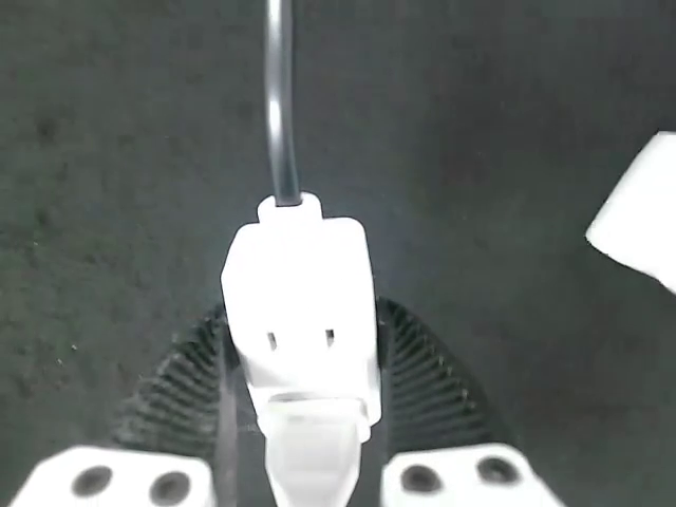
In terms of distance to the camera, which is greater: the spot at pixel (362,317) or the spot at pixel (145,95)?
The spot at pixel (145,95)
Along the viewing direction, how far away is the spot at pixel (105,74) in cm?
17.7 cm
quick q: the spot at pixel (663,43) under 25 cm from the cam? Return a boolean.
True
Looking at this photo, what's the depth of the spot at pixel (155,97) in cm?
18.0 cm
how far is it the spot at pixel (33,180) to the spot at pixel (145,95)
Use cm.
5.9 cm
